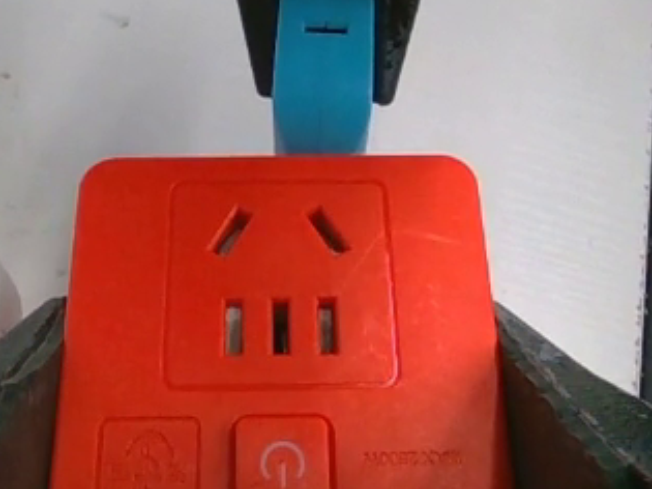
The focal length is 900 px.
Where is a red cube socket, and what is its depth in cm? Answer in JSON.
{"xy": [280, 450], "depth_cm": 10.9}
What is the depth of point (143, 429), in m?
0.111
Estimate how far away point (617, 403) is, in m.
0.099
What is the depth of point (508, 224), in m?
0.287
